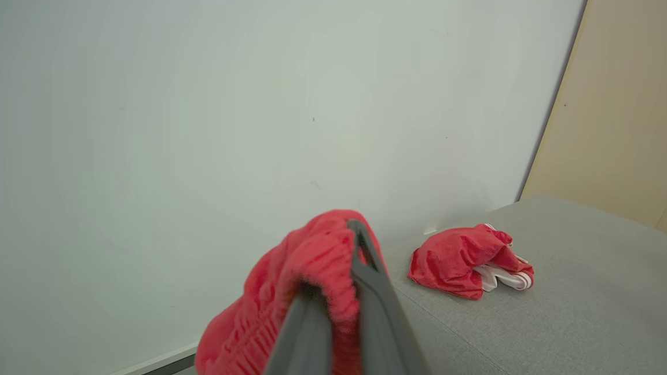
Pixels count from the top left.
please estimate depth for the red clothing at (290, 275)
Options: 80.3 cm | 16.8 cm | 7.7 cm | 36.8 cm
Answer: 7.7 cm
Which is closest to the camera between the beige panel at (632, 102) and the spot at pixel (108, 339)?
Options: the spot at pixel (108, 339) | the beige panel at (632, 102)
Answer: the spot at pixel (108, 339)
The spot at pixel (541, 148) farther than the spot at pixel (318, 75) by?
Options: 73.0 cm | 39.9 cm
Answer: 73.0 cm
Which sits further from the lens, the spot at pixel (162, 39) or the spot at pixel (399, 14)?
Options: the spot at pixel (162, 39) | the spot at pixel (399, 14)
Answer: the spot at pixel (399, 14)
